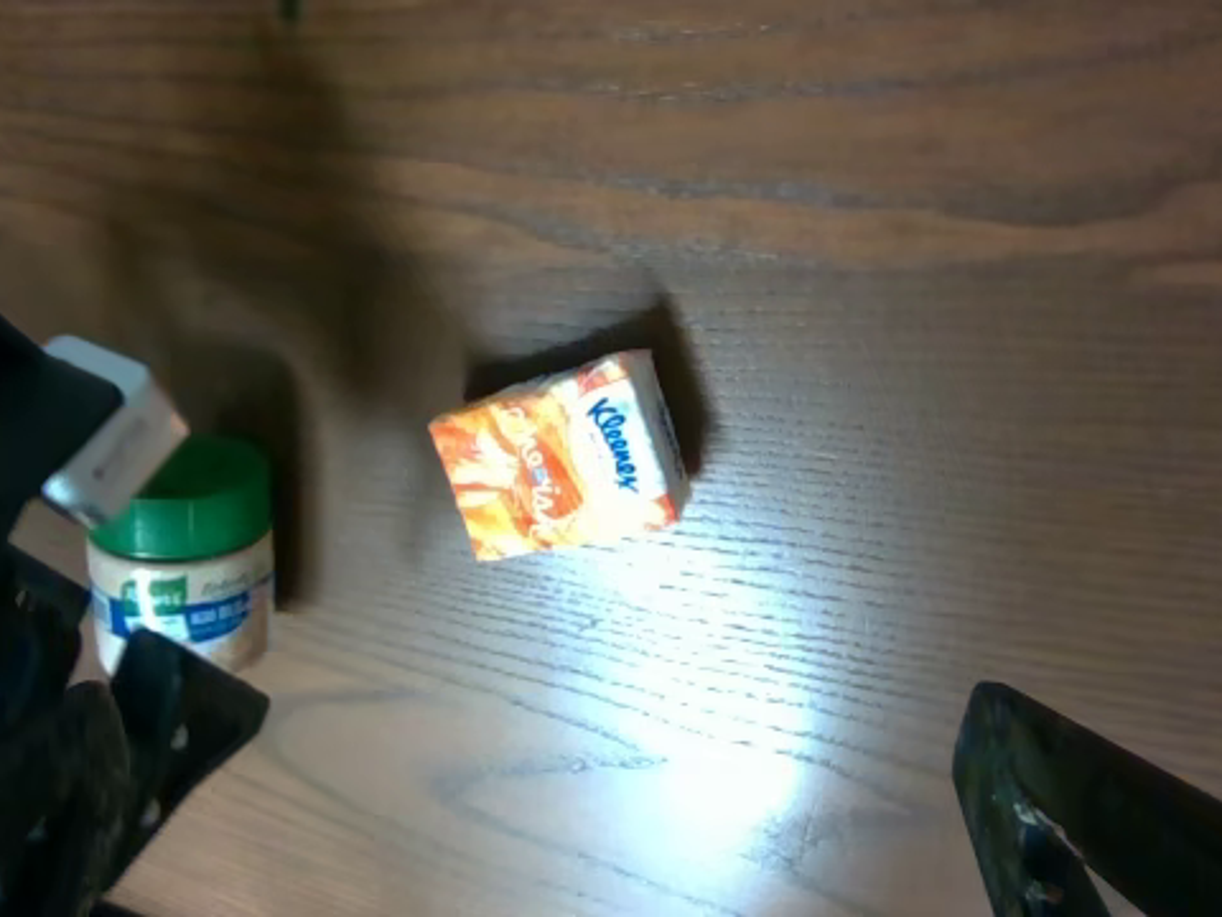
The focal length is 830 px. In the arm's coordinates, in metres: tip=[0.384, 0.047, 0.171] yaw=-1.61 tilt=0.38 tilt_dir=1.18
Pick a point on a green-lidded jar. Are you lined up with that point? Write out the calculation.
Green-lidded jar: pixel (176, 559)
Going straight down, the gripper lands at: (735, 405)
Error right in the picture ≈ -0.176 m
Error up in the picture ≈ -0.057 m
Picture right, in the arm's axes = (cos(yaw), sin(yaw)) = (cos(-1.61), sin(-1.61)) = (-0.039, -0.999)
Picture up, in the arm's axes = (-sin(yaw), cos(yaw)) = (0.999, -0.039)
Move = error right · picture right + error up · picture up = -0.176 · (-0.039, -0.999) + (-0.057) · (0.999, -0.039) = (-0.050, 0.178) m
Goal = tip + move = (0.384, 0.047) + (-0.050, 0.178) = (0.334, 0.225) m
Distance to move = √((-0.050)² + 0.178²) = 0.185 m
Lined up (within 0.02 m)? 0.185 ≥ 0.02, so no
